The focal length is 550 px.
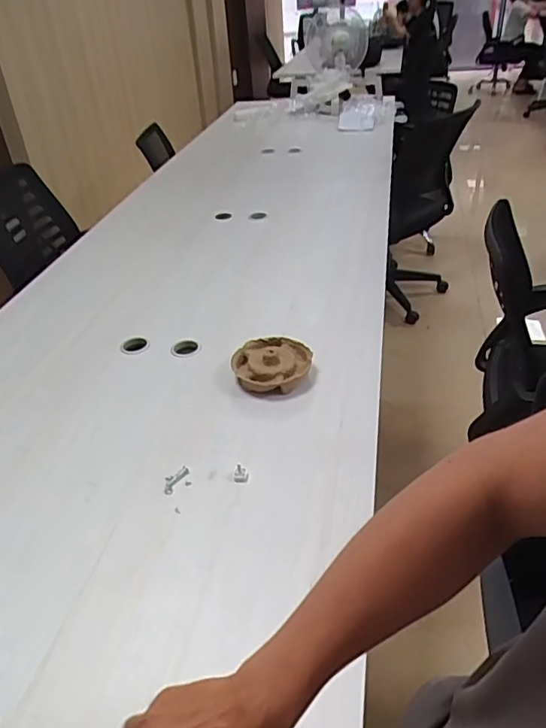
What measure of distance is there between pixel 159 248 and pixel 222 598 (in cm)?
136.4

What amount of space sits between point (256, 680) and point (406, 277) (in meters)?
2.335

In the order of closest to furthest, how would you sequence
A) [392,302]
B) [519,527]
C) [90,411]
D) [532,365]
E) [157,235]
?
[519,527] → [90,411] → [532,365] → [157,235] → [392,302]

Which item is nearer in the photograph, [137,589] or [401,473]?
[137,589]

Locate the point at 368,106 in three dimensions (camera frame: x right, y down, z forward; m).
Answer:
(0.411, -1.105, 2.364)

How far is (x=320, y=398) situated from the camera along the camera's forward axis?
105.2 centimetres

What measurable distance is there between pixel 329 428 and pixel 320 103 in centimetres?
177.9

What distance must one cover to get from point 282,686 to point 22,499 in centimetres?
66.3

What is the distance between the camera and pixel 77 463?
95.8 cm

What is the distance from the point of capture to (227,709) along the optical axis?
40.1 centimetres

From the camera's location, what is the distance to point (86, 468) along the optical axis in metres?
0.948

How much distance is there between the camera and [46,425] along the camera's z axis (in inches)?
43.44

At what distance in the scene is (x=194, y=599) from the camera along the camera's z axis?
75.2 centimetres

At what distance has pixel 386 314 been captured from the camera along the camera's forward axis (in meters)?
2.468

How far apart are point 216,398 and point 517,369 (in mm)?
857

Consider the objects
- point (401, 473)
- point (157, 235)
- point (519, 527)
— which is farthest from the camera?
point (401, 473)

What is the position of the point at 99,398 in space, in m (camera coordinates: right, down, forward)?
(-0.350, 0.069, 1.113)

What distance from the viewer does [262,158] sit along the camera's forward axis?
2066 millimetres

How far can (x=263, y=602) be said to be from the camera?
2.458 feet

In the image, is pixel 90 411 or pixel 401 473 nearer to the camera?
pixel 90 411

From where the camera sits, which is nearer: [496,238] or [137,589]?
[137,589]

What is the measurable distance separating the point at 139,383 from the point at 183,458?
24.6 centimetres

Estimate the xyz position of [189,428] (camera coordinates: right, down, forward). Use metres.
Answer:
(-0.154, 0.118, 1.013)
